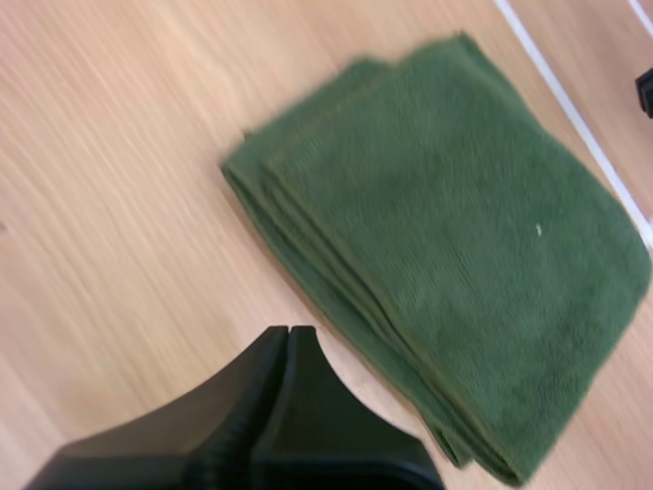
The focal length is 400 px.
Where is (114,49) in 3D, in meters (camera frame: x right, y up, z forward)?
(-0.105, 0.093, 0.188)

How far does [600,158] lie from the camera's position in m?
0.293

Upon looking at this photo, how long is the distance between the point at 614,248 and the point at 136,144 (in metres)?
0.270

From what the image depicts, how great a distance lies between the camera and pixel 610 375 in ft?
0.805

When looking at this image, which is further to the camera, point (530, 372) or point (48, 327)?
point (530, 372)

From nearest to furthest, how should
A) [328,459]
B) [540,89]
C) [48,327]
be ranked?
[328,459] < [48,327] < [540,89]

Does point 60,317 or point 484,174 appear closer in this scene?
point 60,317

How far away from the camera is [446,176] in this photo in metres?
0.216

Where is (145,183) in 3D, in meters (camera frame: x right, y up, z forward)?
(-0.085, 0.027, 0.178)

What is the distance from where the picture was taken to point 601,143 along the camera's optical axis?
0.976 ft

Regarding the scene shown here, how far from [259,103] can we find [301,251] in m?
0.083

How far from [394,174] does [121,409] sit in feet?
0.534

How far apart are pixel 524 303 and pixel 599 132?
0.177 meters

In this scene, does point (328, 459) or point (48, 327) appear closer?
point (328, 459)

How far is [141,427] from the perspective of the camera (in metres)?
0.060

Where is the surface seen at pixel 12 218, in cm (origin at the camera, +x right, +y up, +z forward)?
(-12.9, 0.9, 15.8)

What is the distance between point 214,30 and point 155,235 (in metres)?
0.116

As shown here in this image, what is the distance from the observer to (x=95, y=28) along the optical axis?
0.188 meters

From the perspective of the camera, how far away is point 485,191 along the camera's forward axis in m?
0.221

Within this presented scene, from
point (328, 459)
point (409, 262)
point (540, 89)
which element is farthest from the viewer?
point (540, 89)

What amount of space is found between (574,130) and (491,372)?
20.1 centimetres

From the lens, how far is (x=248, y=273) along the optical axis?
184mm

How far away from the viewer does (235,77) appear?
20.6 cm
